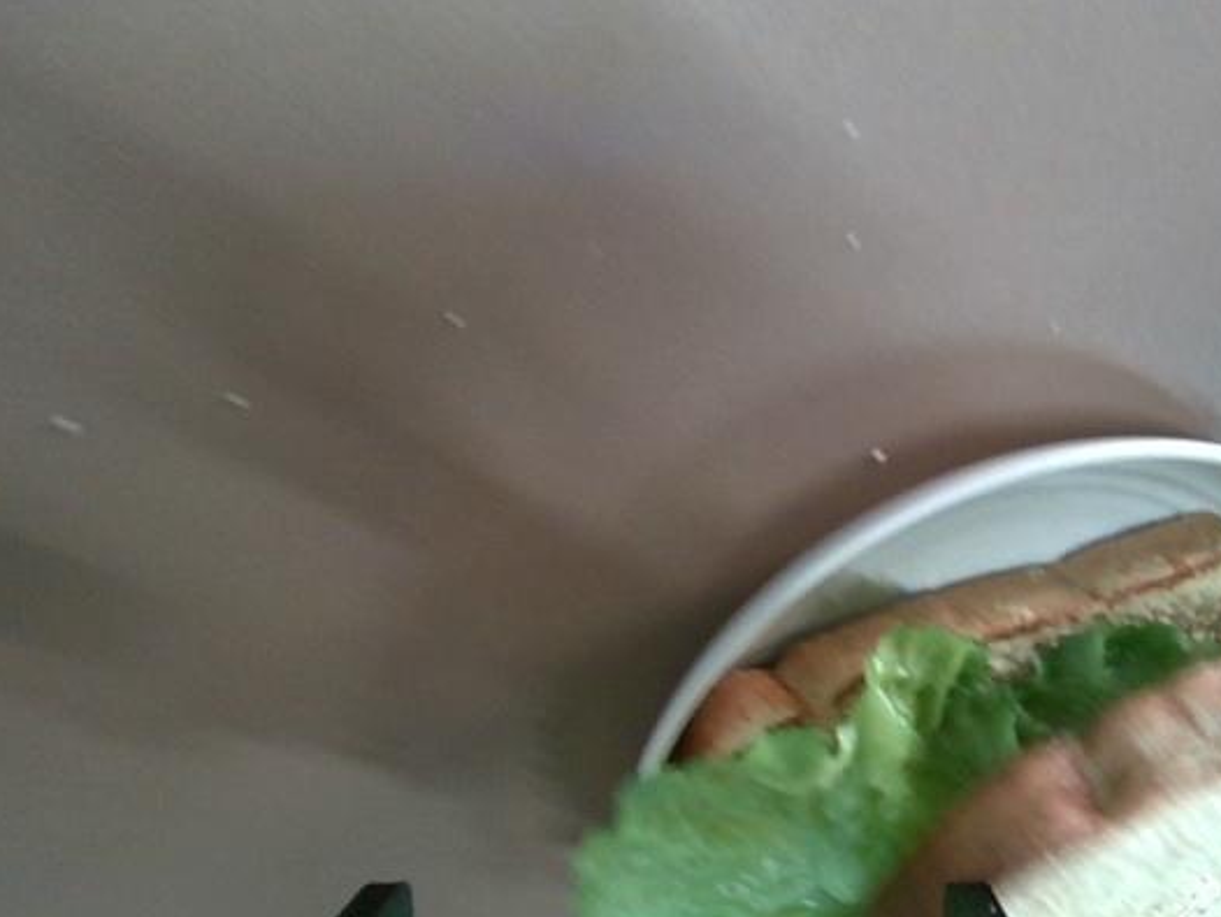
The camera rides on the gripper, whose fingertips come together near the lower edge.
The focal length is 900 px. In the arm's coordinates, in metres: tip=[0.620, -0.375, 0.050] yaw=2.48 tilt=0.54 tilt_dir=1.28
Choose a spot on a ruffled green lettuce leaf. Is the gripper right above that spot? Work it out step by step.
Ruffled green lettuce leaf: pixel (755, 887)
Spot straight below the gripper: (674, 863)
Offset right in the picture ≈ 0.014 m
Offset up in the picture ≈ -0.006 m
Picture right, in the arm's axes = (cos(yaw), sin(yaw)) = (cos(2.48), sin(2.48)) = (-0.789, 0.614)
Picture up, in the arm's axes = (-sin(yaw), cos(yaw)) = (-0.614, -0.789)
Move = offset right · picture right + offset up · picture up = 0.014 · (-0.789, 0.614) + (-0.006) · (-0.614, -0.789) = (-0.007, 0.013) m
Target = tip + move = (0.620, -0.375) + (-0.007, 0.013) = (0.613, -0.362) m
Length of the move = √((-0.007)² + 0.013²) = 0.015 m
Lined up (within 0.02 m)? 0.015 < 0.02, so yes
